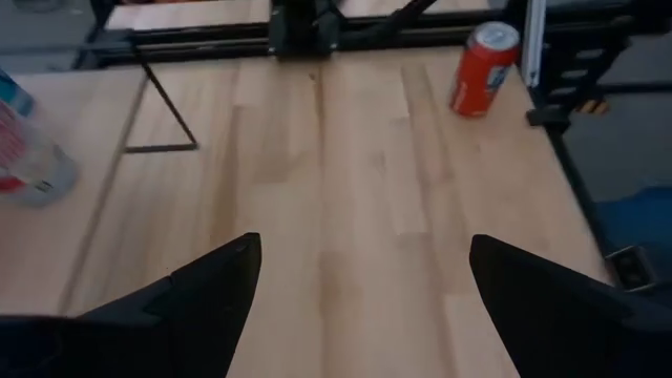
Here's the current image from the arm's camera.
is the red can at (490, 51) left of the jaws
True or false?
false
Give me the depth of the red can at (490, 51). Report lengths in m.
0.420m
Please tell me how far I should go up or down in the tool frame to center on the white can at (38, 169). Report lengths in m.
0.020m down
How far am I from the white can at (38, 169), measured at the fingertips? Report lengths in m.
0.302m
